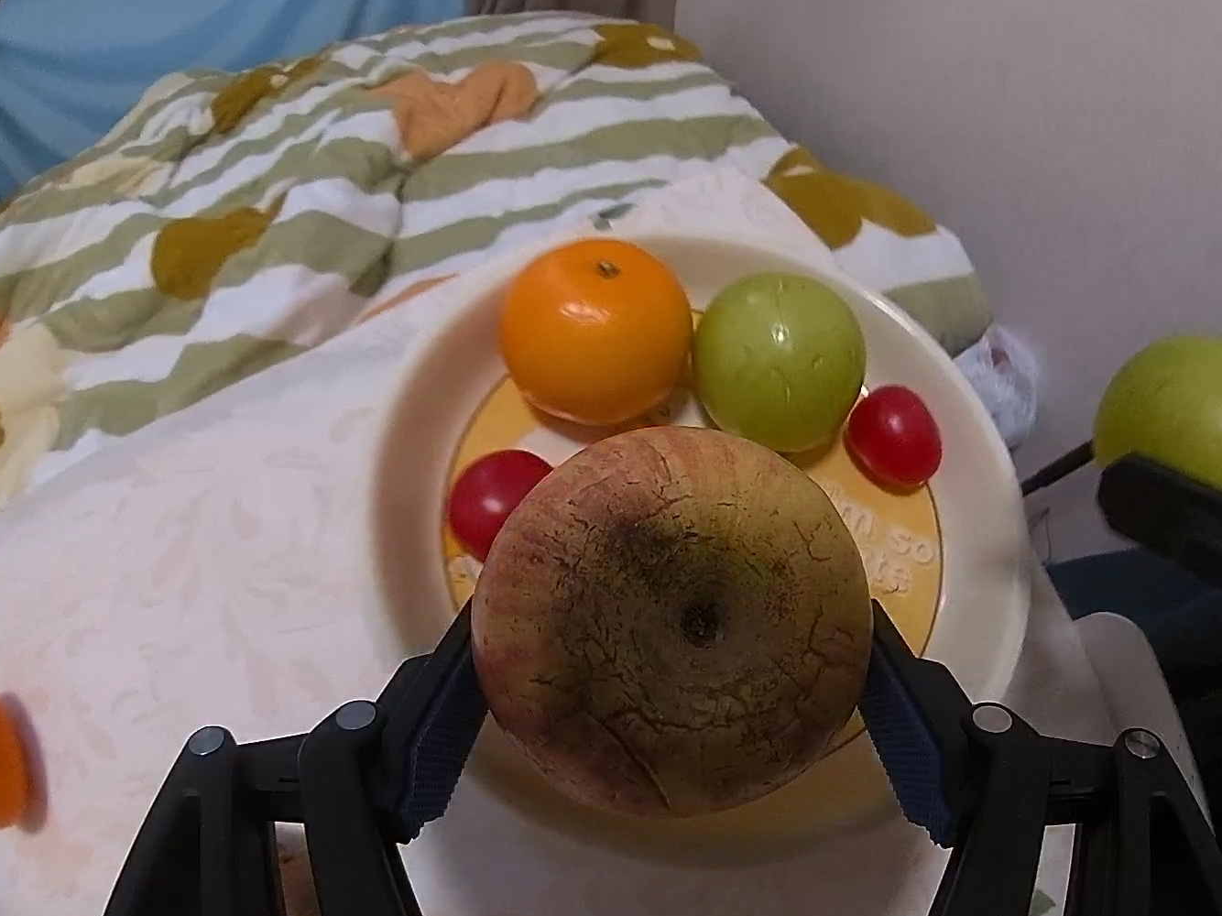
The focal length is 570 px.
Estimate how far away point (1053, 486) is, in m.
0.637
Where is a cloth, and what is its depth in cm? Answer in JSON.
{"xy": [266, 204], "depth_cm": 46.1}
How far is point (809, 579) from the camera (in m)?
0.083
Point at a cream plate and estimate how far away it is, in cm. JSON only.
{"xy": [943, 551], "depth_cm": 17.5}
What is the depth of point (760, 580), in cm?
8.1
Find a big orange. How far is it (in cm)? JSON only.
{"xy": [596, 320], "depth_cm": 14.7}
